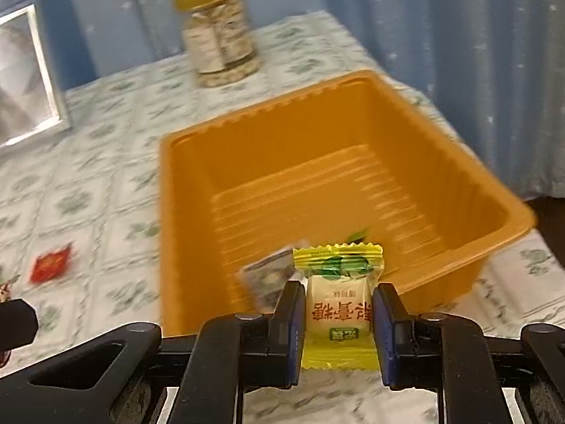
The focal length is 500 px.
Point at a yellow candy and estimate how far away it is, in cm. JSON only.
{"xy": [338, 301], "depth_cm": 13.7}
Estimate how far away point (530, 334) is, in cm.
8.6
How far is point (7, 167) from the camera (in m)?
0.625
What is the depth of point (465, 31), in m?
0.997
